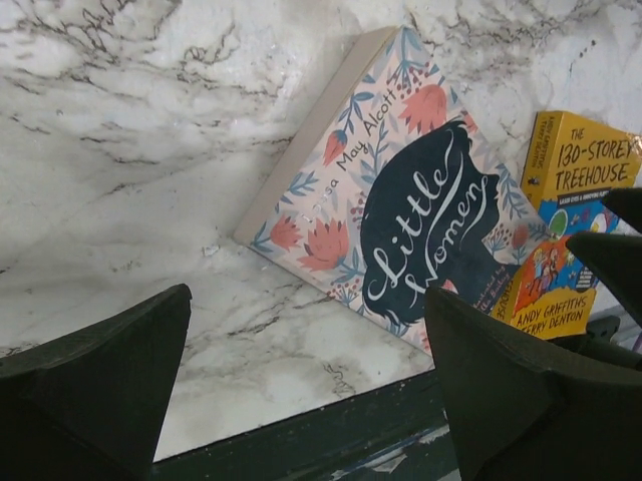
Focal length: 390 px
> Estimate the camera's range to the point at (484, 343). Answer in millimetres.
95 millimetres
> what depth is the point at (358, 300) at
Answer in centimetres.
22.4 centimetres
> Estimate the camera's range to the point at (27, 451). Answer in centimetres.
6.8 centimetres
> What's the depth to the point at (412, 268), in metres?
0.239 metres
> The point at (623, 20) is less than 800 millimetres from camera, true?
yes
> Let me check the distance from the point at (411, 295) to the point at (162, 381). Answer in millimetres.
163 millimetres
